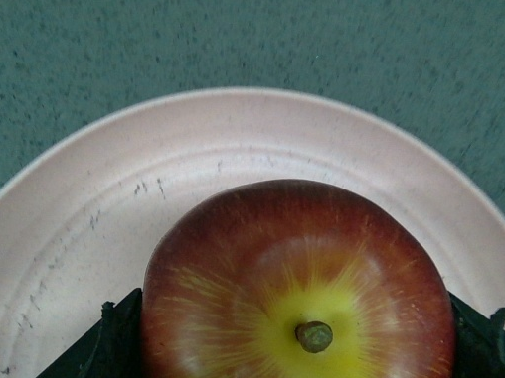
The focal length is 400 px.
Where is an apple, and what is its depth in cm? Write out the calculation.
Position in the image: (297, 321)
Edges: (141, 322), (452, 322)
Apparent span = 452 − 141 = 311 px
True span ≈ 6.5 cm
Depth = focal length × true span / apparent span = 400 × 6.5 / 311 = 8.4 cm
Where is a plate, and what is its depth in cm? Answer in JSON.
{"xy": [61, 243], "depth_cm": 15.1}
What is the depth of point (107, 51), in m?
0.202
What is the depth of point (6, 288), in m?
0.142
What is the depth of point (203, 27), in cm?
21.1
